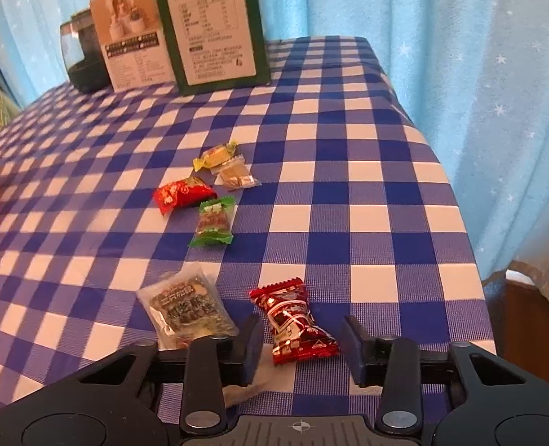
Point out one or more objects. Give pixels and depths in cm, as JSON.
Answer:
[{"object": "red foil candy", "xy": [293, 320], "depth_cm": 16.7}]

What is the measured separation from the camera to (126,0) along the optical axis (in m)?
0.399

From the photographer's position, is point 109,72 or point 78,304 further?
point 109,72

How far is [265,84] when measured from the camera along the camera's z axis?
41.3 centimetres

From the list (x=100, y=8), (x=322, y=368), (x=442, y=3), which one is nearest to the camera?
(x=322, y=368)

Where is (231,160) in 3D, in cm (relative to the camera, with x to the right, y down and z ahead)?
(-3.9, -5.6, 29.5)

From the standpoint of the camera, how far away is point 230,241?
0.224 meters

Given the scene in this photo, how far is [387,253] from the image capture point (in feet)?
0.680

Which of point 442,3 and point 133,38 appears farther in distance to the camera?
point 442,3

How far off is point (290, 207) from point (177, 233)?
88 millimetres

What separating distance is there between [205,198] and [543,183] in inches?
31.28

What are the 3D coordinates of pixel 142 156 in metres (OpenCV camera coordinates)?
(-0.141, -0.071, 0.334)

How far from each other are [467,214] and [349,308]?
2.462 ft

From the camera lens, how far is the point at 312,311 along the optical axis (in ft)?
0.615

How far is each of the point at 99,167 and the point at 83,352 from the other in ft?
0.734

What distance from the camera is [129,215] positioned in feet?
0.894

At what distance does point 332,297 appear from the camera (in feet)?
0.631

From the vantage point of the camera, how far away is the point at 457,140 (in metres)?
0.671
